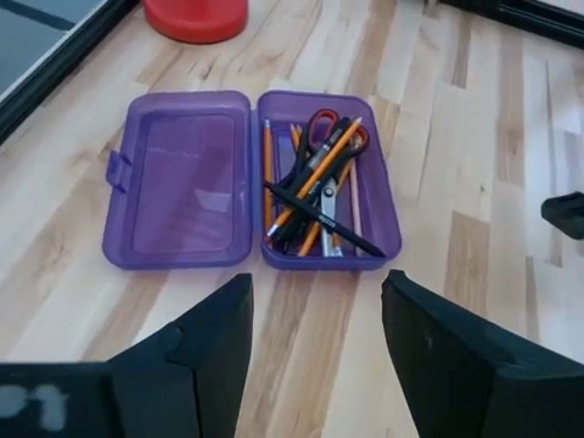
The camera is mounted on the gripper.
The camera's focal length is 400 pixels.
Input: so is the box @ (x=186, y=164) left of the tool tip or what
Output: Yes.
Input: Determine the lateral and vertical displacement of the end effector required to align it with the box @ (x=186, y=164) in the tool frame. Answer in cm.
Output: 12.0 centimeters to the left; 3.3 centimeters down.
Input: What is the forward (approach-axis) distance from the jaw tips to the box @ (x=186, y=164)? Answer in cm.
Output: Roughly 33.3 centimeters.
